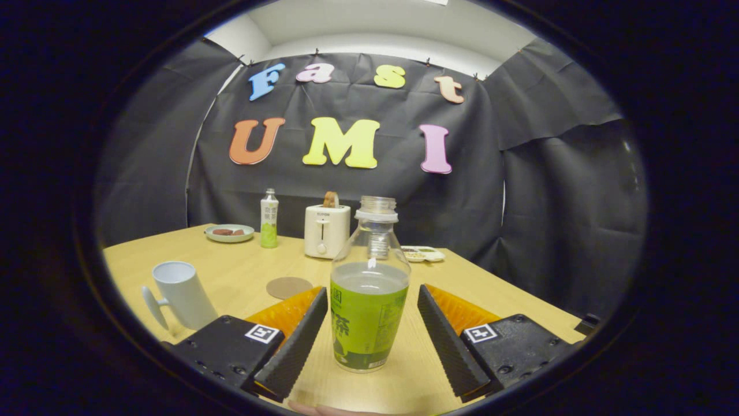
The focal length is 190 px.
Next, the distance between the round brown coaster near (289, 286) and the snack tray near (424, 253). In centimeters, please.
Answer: About 43.5 centimeters
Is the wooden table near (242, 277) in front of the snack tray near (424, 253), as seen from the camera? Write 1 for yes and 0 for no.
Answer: 1
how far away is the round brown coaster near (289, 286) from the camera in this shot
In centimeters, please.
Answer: About 30.6 centimeters
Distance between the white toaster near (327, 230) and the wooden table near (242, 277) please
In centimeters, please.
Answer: About 27.7 centimeters
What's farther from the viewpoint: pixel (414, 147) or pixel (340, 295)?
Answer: Pixel (414, 147)
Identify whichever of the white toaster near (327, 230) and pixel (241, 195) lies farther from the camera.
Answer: Pixel (241, 195)
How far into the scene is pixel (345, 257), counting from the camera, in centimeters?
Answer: About 12.1 centimeters
